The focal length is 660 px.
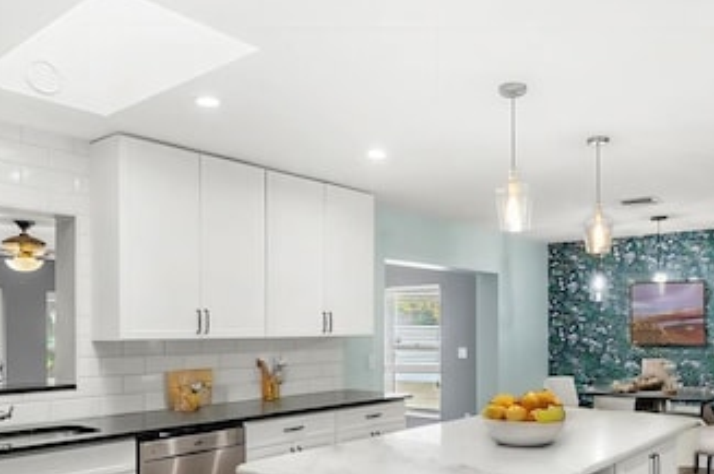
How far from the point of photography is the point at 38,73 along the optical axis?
310cm

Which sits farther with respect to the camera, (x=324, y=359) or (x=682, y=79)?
(x=324, y=359)

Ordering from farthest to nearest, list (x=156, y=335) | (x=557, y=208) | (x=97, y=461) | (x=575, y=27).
(x=557, y=208) > (x=156, y=335) > (x=97, y=461) > (x=575, y=27)

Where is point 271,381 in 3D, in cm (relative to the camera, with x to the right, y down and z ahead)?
(-56, 99, 451)

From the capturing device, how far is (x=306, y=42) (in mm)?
2479

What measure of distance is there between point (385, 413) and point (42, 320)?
7.09 ft

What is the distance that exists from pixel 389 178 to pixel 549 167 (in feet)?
3.53

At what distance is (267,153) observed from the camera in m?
4.02

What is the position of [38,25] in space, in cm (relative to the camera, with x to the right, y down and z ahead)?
(-102, -67, 242)

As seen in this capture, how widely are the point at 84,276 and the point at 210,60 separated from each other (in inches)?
64.1

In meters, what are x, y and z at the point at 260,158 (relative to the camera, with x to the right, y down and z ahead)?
(-0.55, -0.45, 4.13)

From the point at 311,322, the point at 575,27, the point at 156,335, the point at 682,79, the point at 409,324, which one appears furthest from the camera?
the point at 409,324

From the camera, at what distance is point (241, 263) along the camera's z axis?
413 centimetres

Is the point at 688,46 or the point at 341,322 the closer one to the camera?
the point at 688,46

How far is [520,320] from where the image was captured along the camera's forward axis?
7.22 meters

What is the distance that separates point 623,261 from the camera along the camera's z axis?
23.8ft

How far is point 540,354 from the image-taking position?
755 centimetres

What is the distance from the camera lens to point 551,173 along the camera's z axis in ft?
14.0

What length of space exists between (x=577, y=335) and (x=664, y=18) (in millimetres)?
5871

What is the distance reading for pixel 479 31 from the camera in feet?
7.59

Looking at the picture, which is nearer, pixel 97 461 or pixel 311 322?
pixel 97 461

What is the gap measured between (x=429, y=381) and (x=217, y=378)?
408 cm

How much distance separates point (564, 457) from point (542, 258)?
5.69 metres
